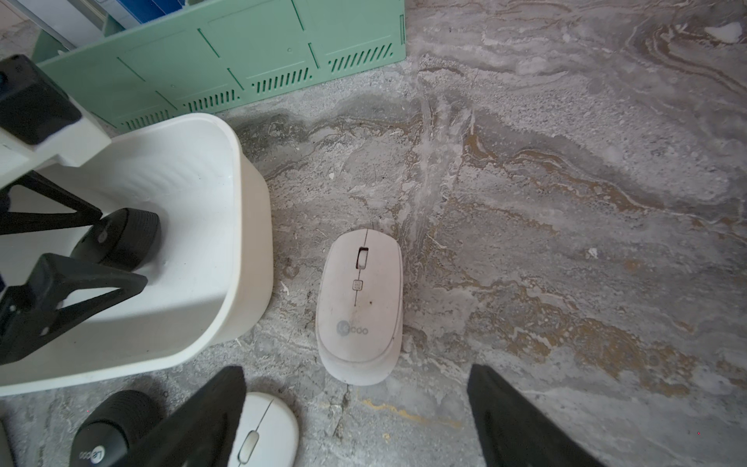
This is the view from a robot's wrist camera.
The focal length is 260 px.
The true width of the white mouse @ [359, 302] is 5.7 centimetres.
